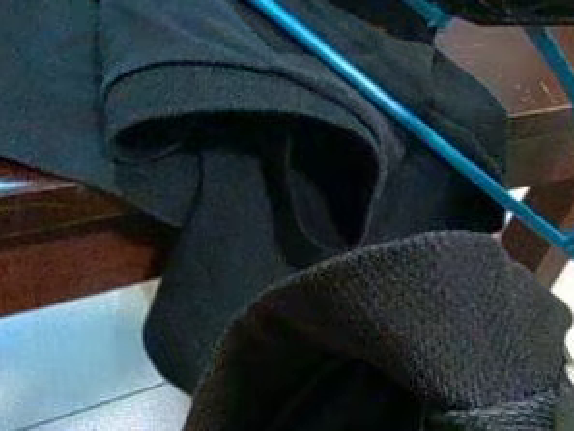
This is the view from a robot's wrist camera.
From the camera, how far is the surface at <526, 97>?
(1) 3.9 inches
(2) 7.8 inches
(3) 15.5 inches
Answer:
(3) 15.5 inches
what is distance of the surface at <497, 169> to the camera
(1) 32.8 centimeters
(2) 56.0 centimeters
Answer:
(1) 32.8 centimeters
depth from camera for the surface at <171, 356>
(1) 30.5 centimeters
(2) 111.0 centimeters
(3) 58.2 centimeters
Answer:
(1) 30.5 centimeters
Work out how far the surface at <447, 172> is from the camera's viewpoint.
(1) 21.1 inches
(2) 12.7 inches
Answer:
(2) 12.7 inches
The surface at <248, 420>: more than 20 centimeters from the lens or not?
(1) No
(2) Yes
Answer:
(1) No
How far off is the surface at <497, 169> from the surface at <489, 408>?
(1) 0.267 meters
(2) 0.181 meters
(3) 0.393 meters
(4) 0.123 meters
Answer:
(1) 0.267 meters
